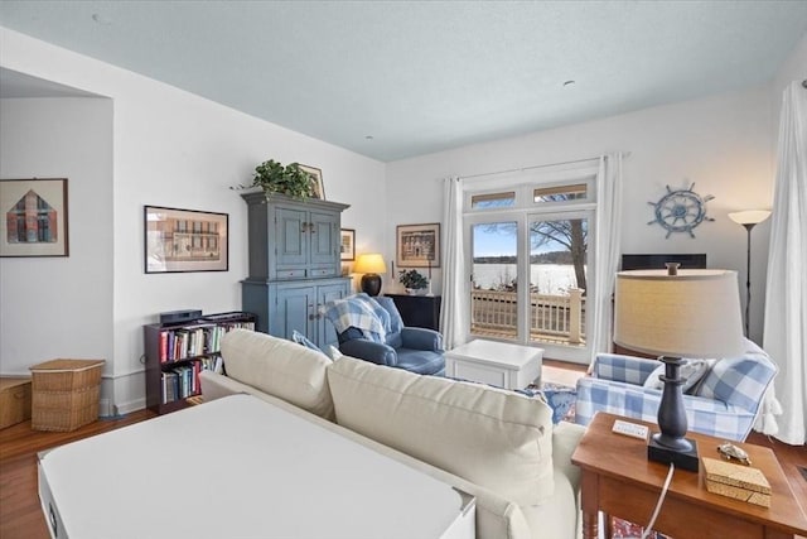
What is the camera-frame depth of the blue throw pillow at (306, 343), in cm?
217.8
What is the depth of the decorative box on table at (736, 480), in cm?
95.1
